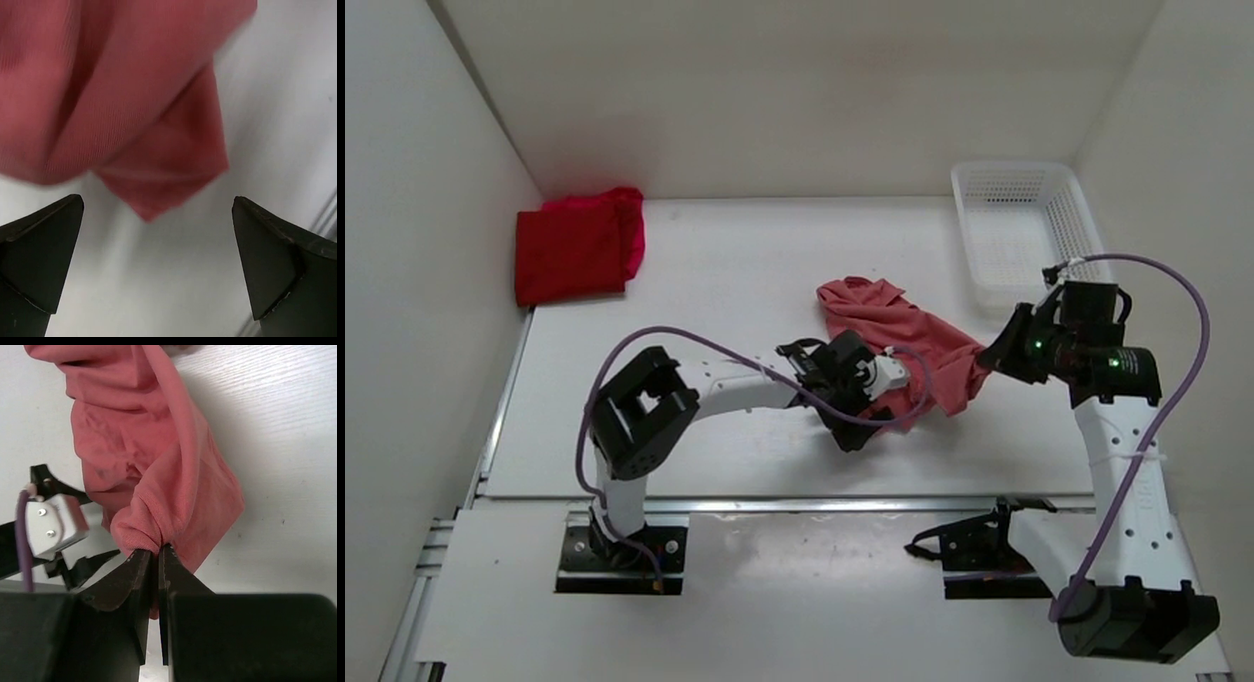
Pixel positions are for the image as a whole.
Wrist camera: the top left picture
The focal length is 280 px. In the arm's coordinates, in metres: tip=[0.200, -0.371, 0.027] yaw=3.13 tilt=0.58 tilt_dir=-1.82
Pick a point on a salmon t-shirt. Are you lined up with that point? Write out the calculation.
Salmon t-shirt: pixel (122, 92)
Spot straight below the gripper: (153, 192)
Offset right in the image ≈ -0.015 m
Offset up in the image ≈ 0.058 m
Image right, in the arm's axes = (cos(yaw), sin(yaw)) = (cos(3.13), sin(3.13)) = (-1.000, 0.012)
Image up, in the arm's axes = (-sin(yaw), cos(yaw)) = (-0.012, -1.000)
Move = offset right * image right + offset up * image up = -0.015 * (-1.000, 0.012) + 0.058 * (-0.012, -1.000) = (0.014, -0.058) m
Goal = tip + move = (0.200, -0.371) + (0.014, -0.058) = (0.214, -0.429) m
Distance to move = sqrt(0.014^2 + (-0.058)^2) = 0.060 m
Lined up (within 0.02 m)? 0.060 >= 0.02, so no
